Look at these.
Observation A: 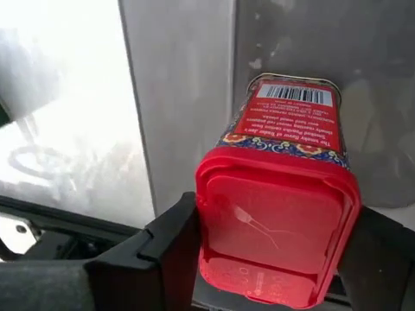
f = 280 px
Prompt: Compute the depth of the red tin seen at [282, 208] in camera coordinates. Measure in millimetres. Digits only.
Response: 77

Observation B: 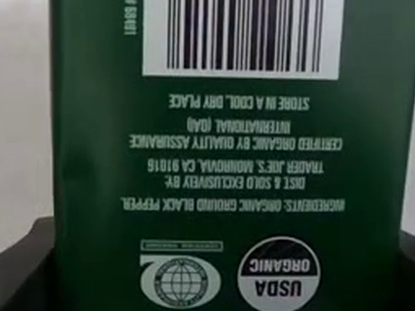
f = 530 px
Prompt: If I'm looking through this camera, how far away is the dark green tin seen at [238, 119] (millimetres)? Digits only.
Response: 75

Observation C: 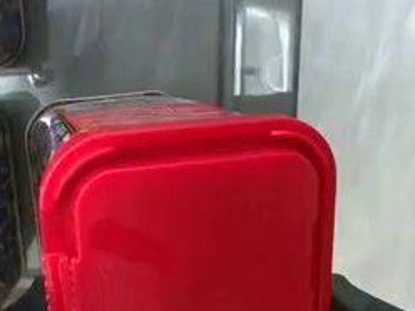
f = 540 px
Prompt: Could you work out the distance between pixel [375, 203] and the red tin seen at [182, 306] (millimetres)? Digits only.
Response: 143

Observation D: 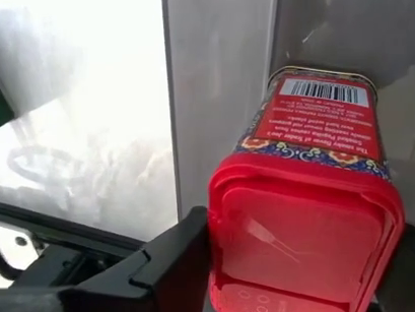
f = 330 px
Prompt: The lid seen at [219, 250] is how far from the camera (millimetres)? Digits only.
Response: 86

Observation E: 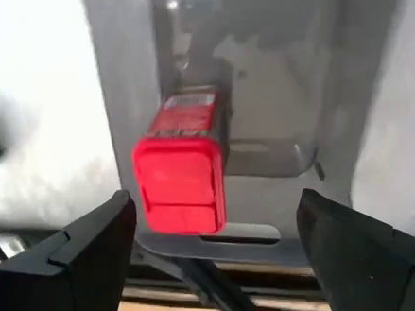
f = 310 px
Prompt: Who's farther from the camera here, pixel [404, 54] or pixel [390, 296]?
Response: pixel [404, 54]

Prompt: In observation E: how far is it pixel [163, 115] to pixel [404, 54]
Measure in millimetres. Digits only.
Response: 169

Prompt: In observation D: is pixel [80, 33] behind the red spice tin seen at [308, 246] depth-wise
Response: yep

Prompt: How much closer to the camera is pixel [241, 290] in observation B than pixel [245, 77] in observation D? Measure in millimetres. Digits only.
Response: 85

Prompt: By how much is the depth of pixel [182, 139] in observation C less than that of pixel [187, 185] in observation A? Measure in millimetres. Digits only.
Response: 141

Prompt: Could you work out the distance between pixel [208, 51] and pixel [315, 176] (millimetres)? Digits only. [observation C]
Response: 110

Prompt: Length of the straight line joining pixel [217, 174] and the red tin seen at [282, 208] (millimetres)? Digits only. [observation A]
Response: 20

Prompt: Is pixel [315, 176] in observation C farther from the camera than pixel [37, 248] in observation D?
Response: nope

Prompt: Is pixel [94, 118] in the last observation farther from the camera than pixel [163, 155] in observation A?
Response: yep

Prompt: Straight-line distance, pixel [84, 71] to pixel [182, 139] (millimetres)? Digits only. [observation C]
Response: 110

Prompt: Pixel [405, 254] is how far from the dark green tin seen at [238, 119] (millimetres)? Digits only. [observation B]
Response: 38

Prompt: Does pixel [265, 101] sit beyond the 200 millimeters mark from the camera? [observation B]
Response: nope

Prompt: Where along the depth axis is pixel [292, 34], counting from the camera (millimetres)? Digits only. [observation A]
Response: 137

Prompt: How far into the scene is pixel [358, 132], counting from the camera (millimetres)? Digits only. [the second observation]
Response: 78

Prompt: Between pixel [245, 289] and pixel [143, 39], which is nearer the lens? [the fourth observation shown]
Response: pixel [245, 289]

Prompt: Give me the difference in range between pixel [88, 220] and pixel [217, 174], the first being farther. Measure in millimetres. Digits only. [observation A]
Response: 202

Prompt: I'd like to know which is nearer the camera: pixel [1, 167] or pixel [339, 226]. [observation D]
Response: pixel [339, 226]

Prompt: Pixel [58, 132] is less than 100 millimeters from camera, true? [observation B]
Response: yep

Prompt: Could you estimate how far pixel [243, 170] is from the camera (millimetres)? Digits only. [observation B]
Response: 77

